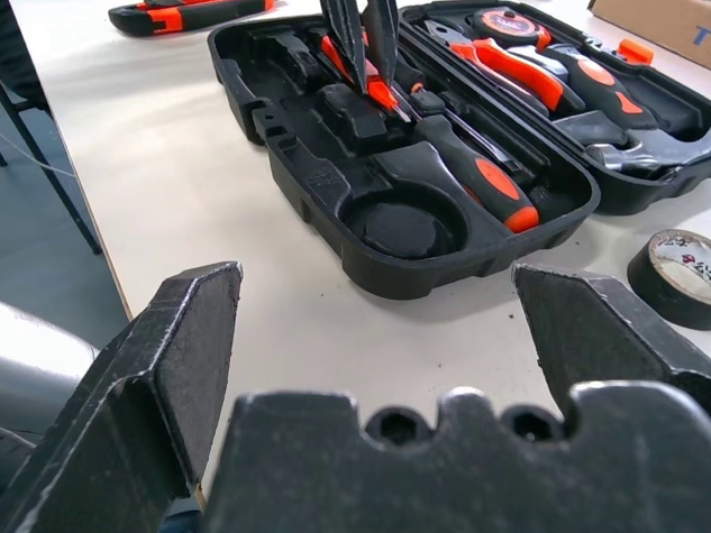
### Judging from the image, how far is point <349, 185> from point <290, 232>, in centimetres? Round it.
4

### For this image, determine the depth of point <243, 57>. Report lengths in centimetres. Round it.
31

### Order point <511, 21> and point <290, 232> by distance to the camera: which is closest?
point <290, 232>

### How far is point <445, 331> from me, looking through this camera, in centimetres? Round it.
19

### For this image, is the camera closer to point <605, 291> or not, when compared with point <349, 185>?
Yes.

